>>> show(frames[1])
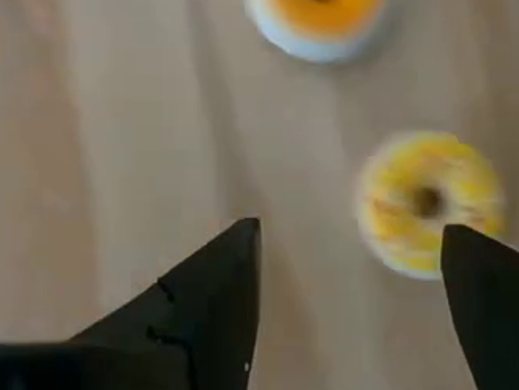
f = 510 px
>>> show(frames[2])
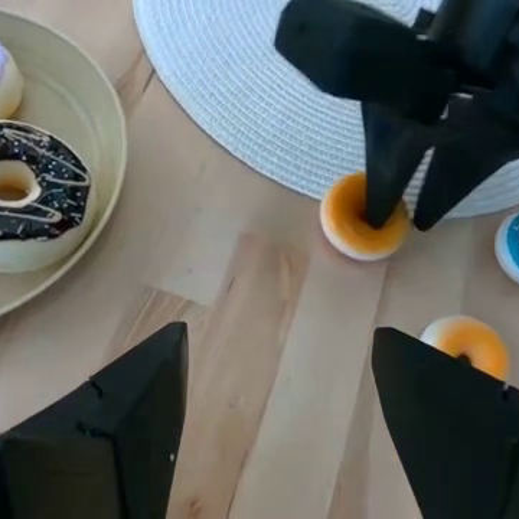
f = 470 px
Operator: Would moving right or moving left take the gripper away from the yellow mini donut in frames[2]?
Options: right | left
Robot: left
